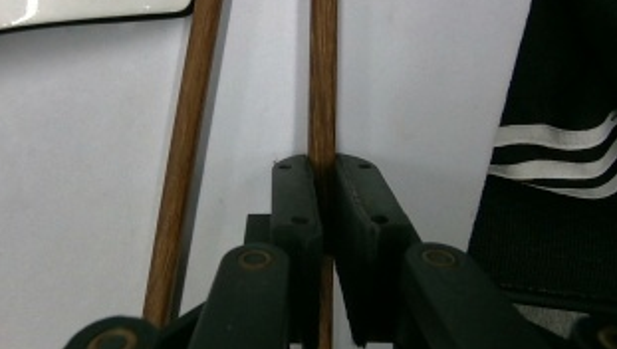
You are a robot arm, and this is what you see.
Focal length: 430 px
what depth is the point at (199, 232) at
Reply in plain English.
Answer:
Its depth is about 11.1 cm.
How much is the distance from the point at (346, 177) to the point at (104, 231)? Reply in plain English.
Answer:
The distance is about 6.5 cm.
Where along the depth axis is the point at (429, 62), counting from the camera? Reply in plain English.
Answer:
It's roughly 10.7 cm from the lens.
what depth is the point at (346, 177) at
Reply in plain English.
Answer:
The depth is 8.9 cm.
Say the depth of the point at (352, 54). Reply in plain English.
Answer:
Roughly 10.5 cm.
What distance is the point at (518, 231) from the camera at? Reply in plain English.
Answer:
Approximately 20.9 cm.
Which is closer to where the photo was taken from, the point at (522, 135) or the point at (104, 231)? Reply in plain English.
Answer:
It looks like the point at (104, 231) is nearer.
